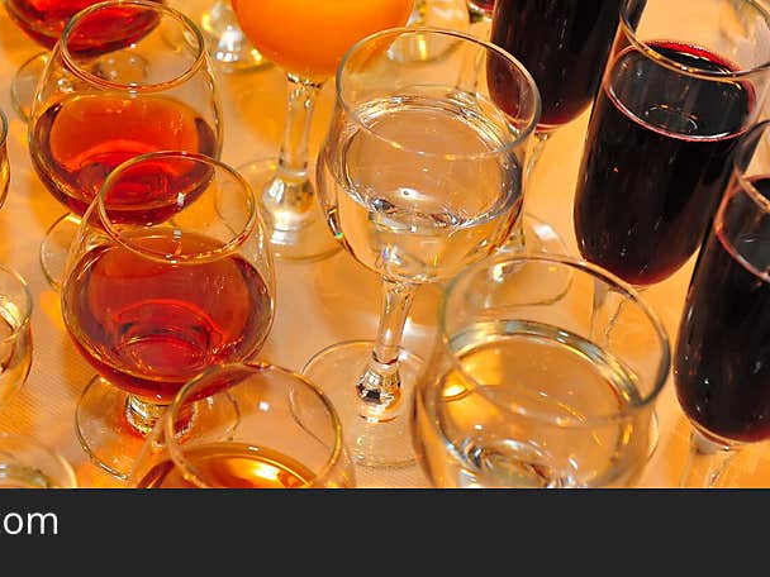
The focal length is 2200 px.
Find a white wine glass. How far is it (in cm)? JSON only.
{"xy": [413, 203], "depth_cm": 72.3}
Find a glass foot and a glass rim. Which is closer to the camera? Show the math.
Glass foot: at (361, 415), depth ≈ 77.5 cm
Glass rim: at (580, 267), depth ≈ 64.6 cm
Compare the depths: 64.6 < 77.5
Closer to the camera: glass rim
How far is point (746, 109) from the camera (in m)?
0.728
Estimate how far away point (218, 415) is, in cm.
64.4
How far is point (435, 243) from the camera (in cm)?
70.6
